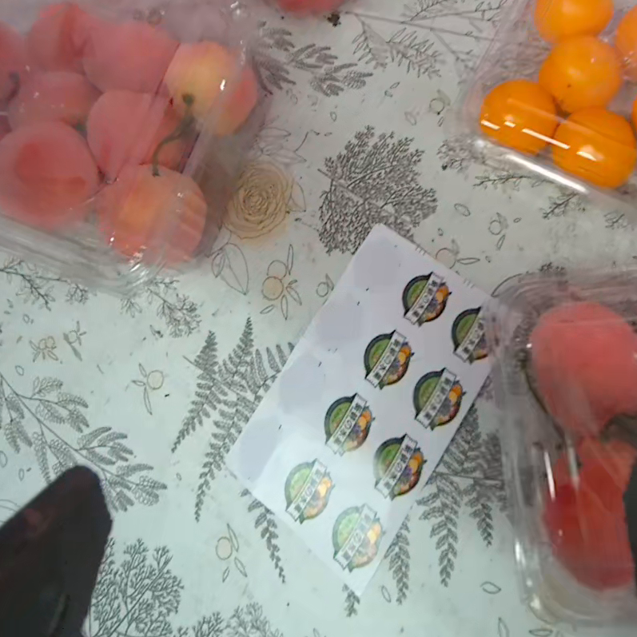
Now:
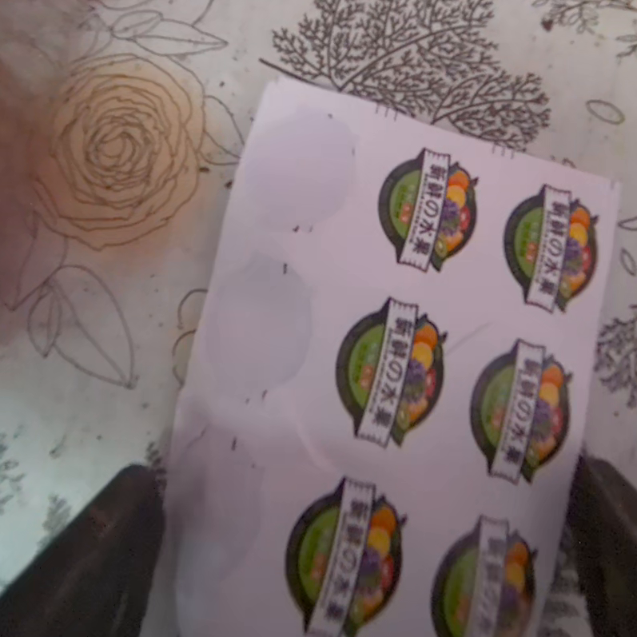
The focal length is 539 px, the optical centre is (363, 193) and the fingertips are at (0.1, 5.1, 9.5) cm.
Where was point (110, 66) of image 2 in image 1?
[258, 165]
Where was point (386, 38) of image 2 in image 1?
[372, 165]
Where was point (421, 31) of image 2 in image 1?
[387, 164]
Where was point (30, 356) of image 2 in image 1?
[211, 275]
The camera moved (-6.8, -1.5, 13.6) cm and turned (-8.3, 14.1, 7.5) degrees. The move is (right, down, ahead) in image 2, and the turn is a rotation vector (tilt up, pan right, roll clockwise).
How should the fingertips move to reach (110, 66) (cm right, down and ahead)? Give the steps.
Same point in image 1: (258, 165)
Lens distortion: small, but non-square pixels can throw off triangulation
Estimated depth ≈ 11.6 cm
Right of the camera ≈ -5.4 cm
Down from the camera ≈ -2.5 cm
Offset = (right, down, depth) - fingertips = (-5.4, -2.5, 11.6) - (0.1, 5.1, 9.5) = (-5.5, -7.6, 2.1) cm
Would the fingertips close on that exact spot? no
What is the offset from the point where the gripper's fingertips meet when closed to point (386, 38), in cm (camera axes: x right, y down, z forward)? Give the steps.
Same point in image 1: (372, 165)
Lens distortion: small
Without the rotation = (372, 165) rotated by (8.3, -14.1, -7.5) degrees = (227, 91)
Disparity in x = 227 - 386 = -159 px
Pixels from centre = 227 - 363 = -136 px
Depth = (focal length * move right - pixels from centre * move ahead) / disparity = (539 * (-6.8) - (-136) * 13.6) / (-159) = (-3665.2 - (-1849.6)) / (-159) = -1815.6 / (-159) = 11.4 cm
Right of the camera ≈ 0.5 cm
Down from the camera ≈ -3.0 cm
Offset = (right, down, depth) - fingertips = (0.5, -3.0, 11.4) - (0.1, 5.1, 9.5) = (0.4, -8.1, 1.9) cm
Would the fingertips close on that exact spot? no
